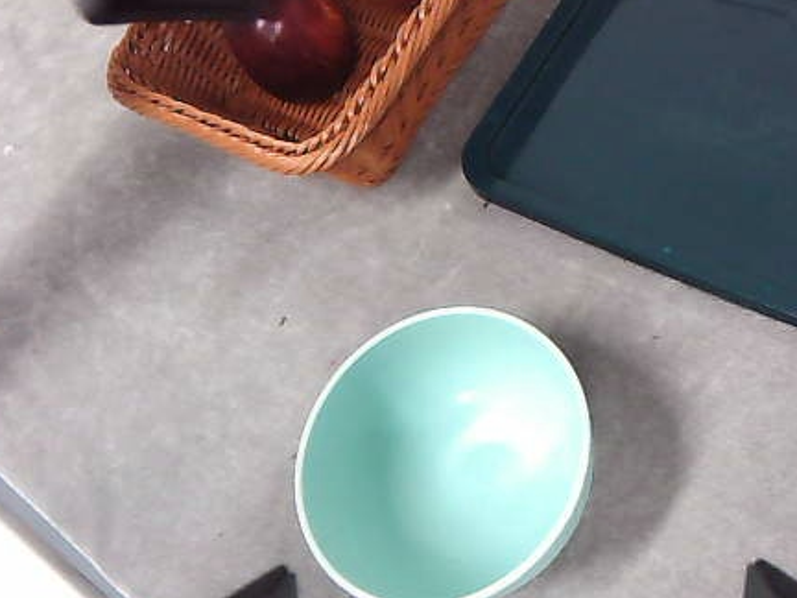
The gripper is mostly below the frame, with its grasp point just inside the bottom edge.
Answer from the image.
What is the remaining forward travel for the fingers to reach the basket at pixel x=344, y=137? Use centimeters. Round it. Around 29cm forward.
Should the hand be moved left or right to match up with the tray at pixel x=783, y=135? From what I can see, right.
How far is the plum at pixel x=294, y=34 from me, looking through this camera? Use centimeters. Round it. Its depth is about 43cm.
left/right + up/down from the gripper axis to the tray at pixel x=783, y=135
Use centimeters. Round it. The in-plane displacement from the gripper axis to the tray at pixel x=783, y=135 amounts to 12cm to the right and 4cm up.
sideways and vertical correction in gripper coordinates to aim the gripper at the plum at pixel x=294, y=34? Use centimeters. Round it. In the gripper's own frame, pointing the fingers straight at the plum at pixel x=294, y=34 calls for a shift of 12cm to the left and 9cm up.
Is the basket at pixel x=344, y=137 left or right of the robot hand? I'd say left.
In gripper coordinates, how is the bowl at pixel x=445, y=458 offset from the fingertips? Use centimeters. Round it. In the gripper frame, the offset from the fingertips to the bowl at pixel x=445, y=458 is 3cm to the left, 9cm down and 23cm forward.
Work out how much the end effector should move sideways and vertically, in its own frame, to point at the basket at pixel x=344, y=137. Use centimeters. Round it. Move the gripper 8cm to the left and 4cm up.
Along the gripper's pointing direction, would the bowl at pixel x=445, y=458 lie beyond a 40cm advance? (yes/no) no
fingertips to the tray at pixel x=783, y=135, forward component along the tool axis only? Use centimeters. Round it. Approximately 28cm.
